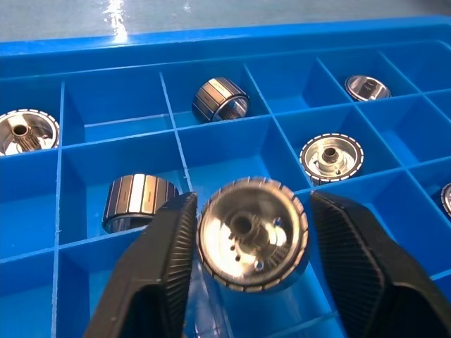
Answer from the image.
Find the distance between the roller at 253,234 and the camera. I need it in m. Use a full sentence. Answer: Along the camera's viewing axis, the roller at 253,234 is 0.096 metres out.
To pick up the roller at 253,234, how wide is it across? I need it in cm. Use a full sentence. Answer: From the image, the width of the roller at 253,234 is estimated at 3.7 centimetres.
